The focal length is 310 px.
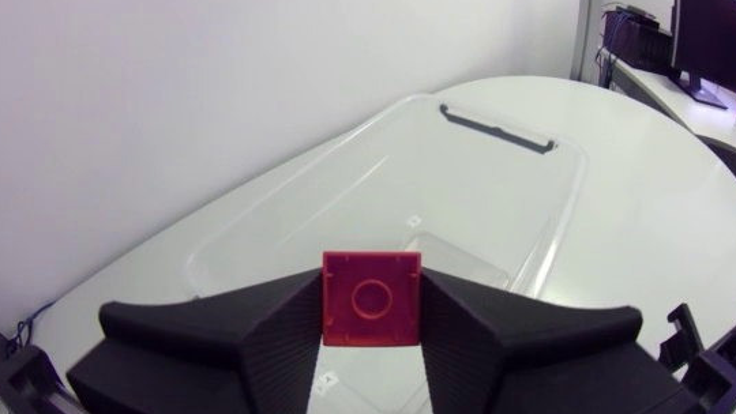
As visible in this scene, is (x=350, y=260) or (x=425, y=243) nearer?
(x=350, y=260)

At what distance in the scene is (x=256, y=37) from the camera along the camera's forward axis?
0.41m

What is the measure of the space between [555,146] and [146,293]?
55.3 cm

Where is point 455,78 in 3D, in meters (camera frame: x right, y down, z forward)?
(0.230, -0.334, 0.734)

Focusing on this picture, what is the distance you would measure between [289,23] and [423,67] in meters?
0.34

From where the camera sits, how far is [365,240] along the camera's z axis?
0.32 meters

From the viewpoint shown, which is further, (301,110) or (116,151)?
(301,110)

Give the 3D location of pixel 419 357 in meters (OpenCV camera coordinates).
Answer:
(0.051, 0.153, 0.284)

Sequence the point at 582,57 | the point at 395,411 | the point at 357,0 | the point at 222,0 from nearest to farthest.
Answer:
the point at 395,411, the point at 222,0, the point at 357,0, the point at 582,57

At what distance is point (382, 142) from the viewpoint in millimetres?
284

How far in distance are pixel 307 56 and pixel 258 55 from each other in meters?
0.09

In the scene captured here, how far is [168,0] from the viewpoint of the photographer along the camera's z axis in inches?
11.30

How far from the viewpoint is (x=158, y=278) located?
0.39 m

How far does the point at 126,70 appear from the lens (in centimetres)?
30.4

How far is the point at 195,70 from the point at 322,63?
223 millimetres

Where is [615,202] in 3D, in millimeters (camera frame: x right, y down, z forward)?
(398, -2, 382)

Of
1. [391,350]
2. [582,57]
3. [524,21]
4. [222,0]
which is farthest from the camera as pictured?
[524,21]

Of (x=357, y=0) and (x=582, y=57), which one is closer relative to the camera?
(x=357, y=0)

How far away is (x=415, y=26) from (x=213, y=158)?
0.48 m

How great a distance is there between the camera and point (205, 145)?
0.45 metres

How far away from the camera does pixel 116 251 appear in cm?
42.6

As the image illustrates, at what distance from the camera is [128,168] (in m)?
0.38

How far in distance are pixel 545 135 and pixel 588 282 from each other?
206 millimetres
